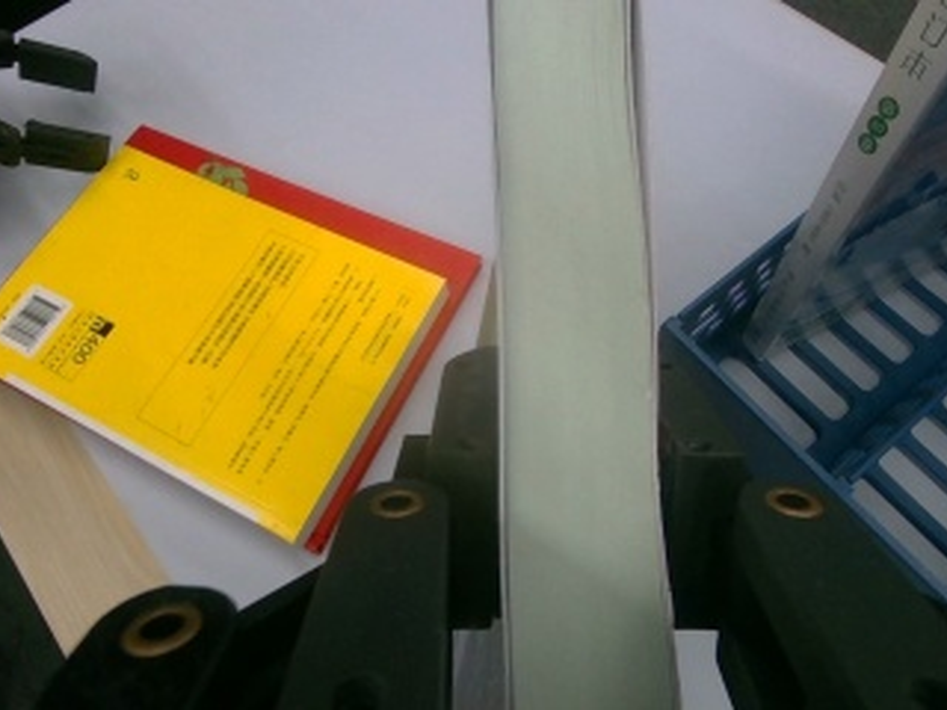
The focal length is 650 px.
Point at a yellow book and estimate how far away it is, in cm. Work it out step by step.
Position in the image: (202, 335)
Edge pixels: (128, 449), (266, 204)
Apparent size = sqrt((266 - 128)^2 + (449 - 204)^2) = 281 px
Actual size: about 14.5 cm
Distance from the camera = focal length * actual size / apparent size = 650 * 14.5 / 281 = 33.5 cm
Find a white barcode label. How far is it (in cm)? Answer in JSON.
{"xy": [34, 318], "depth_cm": 33.6}
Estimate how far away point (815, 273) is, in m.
0.255
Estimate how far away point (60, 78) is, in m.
0.400
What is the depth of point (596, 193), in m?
0.077
